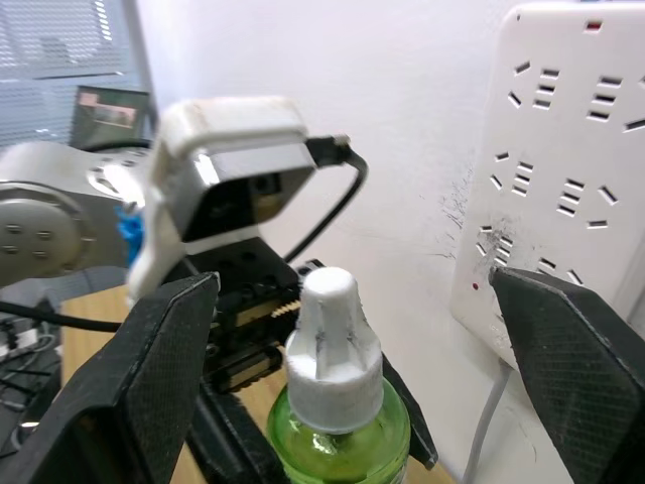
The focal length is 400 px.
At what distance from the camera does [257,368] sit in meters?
0.170

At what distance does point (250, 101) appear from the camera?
0.414ft

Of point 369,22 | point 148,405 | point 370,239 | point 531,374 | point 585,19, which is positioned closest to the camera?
point 148,405

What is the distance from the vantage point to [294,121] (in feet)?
0.427

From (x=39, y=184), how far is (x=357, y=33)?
0.849 ft

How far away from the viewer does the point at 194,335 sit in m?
0.085

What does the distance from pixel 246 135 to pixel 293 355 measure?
0.221ft

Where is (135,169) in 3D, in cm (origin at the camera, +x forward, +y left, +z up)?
(20.9, 10.0, 3.8)

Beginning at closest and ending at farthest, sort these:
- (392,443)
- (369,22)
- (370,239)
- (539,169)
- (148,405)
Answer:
(148,405), (392,443), (539,169), (369,22), (370,239)

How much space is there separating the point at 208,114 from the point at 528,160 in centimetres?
15.3

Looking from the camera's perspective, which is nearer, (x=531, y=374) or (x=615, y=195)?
(x=531, y=374)

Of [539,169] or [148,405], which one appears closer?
[148,405]

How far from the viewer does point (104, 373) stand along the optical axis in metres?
0.060

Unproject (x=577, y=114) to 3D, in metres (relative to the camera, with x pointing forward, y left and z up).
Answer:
(0.165, -0.108, 0.054)

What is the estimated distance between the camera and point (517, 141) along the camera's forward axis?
0.193 meters

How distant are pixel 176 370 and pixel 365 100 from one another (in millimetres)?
306

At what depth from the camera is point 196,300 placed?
8.7 cm

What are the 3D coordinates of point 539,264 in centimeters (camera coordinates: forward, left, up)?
(20.1, -11.1, -1.2)

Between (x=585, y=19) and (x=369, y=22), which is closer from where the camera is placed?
(x=585, y=19)

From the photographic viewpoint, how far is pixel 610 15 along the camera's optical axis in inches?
5.79

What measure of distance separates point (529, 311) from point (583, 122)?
119 millimetres

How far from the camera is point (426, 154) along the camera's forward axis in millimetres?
292

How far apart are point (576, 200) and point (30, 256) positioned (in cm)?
26.4
